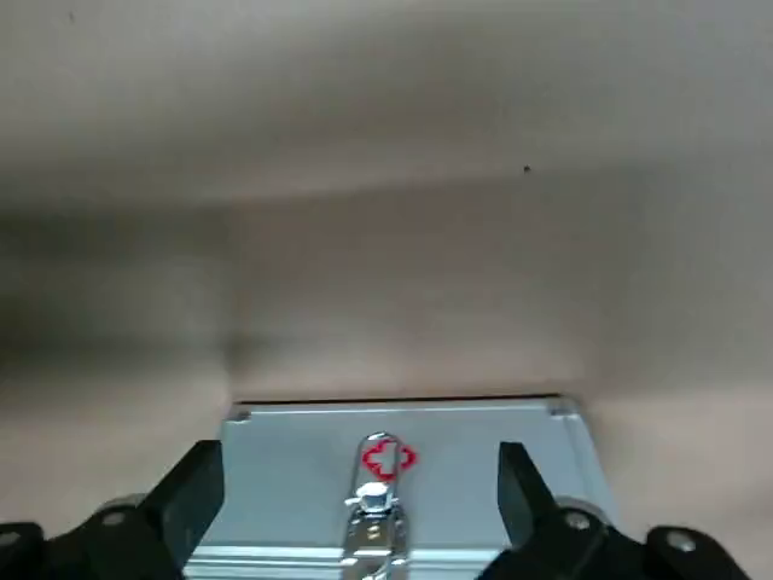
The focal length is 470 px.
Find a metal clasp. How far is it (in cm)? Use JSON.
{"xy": [377, 526], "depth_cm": 23.7}
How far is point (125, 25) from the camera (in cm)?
21.8
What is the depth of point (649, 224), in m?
0.25
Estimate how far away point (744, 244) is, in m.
0.25
